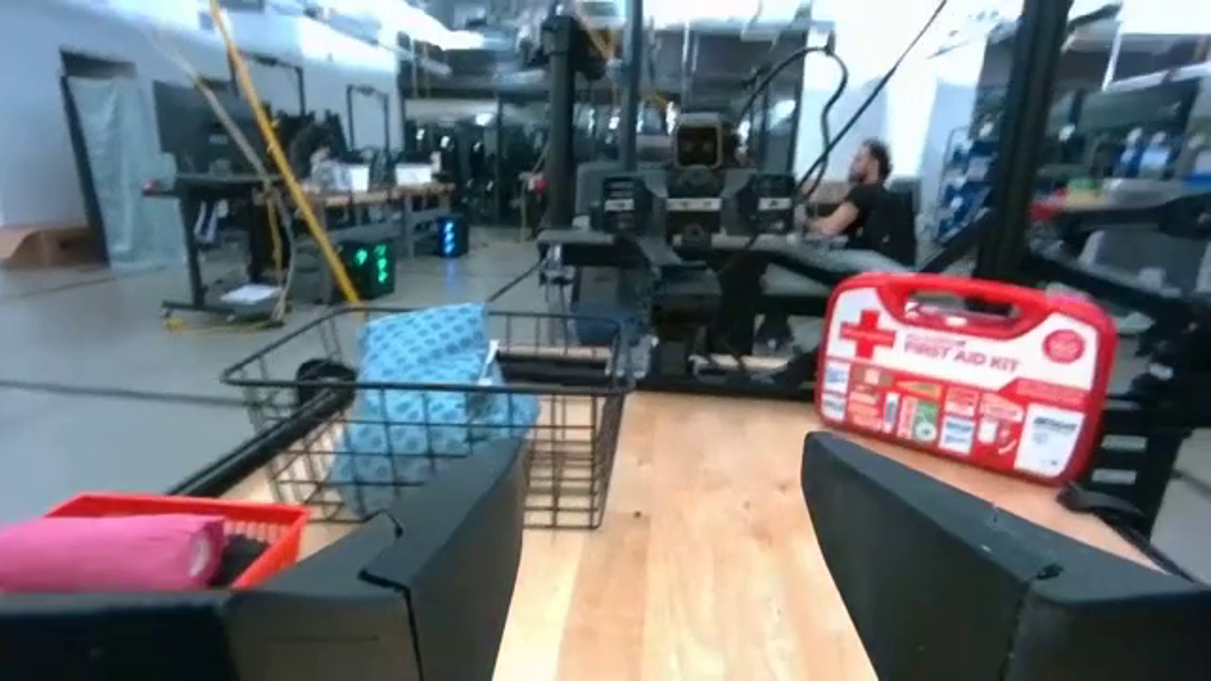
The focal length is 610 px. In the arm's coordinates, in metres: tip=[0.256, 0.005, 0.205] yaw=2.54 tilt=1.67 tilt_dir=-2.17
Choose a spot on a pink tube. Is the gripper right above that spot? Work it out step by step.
Pink tube: pixel (110, 555)
Where the gripper would land: below the image
Gap right in the image ≈ -0.263 m
Gap up in the image ≈ 0.174 m
Image right, in the arm's axes = (cos(yaw), sin(yaw)) = (cos(2.54), sin(2.54)) = (-0.824, 0.566)
Image up, in the arm's axes = (-sin(yaw), cos(yaw)) = (-0.566, -0.824)
Move = gap right × image right + gap up × image up = -0.263 × (-0.824, 0.566) + 0.174 × (-0.566, -0.824) = (0.118, -0.292) m
New position = tip + move = (0.256, 0.005) + (0.118, -0.292) = (0.374, -0.287) m
Length of the move = √(0.118² + (-0.292)²) = 0.315 m
Lined up (within 0.02 m)? 0.315 ≥ 0.02, so no
